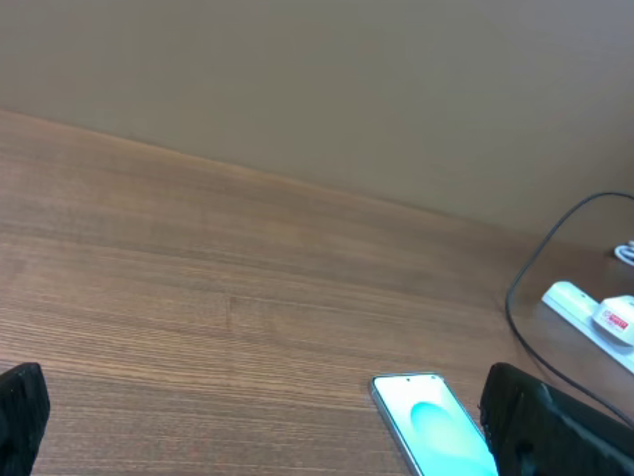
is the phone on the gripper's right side yes
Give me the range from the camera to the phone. 31.4 centimeters
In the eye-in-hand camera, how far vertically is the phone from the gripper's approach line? down by 19.7 centimeters
